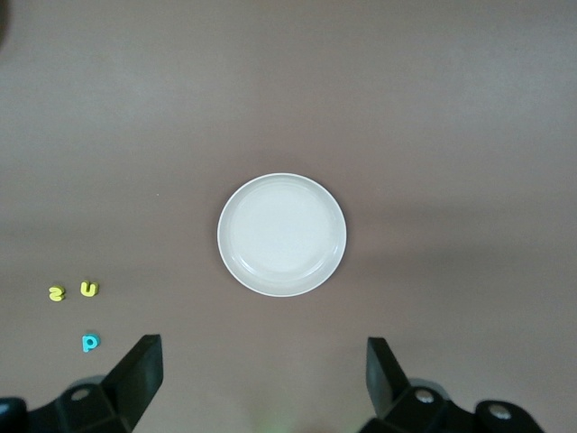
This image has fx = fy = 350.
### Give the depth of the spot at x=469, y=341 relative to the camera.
61.3 cm.

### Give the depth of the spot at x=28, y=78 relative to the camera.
50.3 cm.

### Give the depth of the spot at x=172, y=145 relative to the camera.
52.7 cm.

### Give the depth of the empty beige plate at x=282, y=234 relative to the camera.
55.9 cm.

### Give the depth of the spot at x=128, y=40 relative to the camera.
49.2 cm.

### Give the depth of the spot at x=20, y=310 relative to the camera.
59.1 cm.

